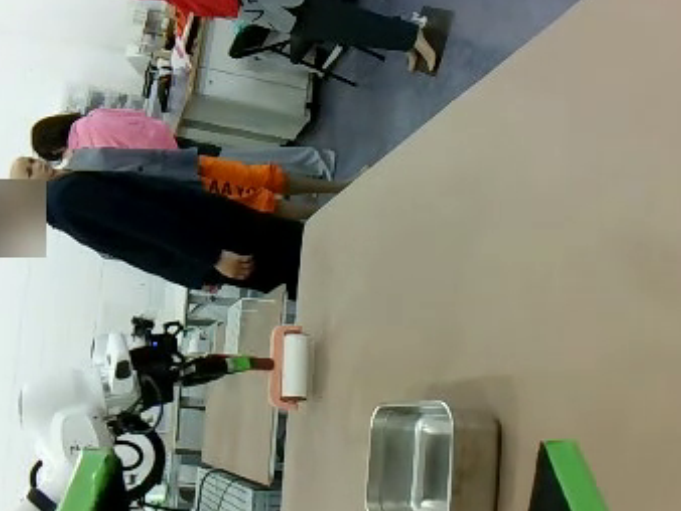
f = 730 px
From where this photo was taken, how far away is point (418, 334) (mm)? approx. 825 mm
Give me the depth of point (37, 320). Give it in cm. approx. 430.9 cm
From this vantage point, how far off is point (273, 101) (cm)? approx. 416.3 cm
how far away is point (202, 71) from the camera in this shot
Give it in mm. approx. 3972 mm
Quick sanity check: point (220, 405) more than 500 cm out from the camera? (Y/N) N
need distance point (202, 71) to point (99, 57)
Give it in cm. approx. 120.2 cm
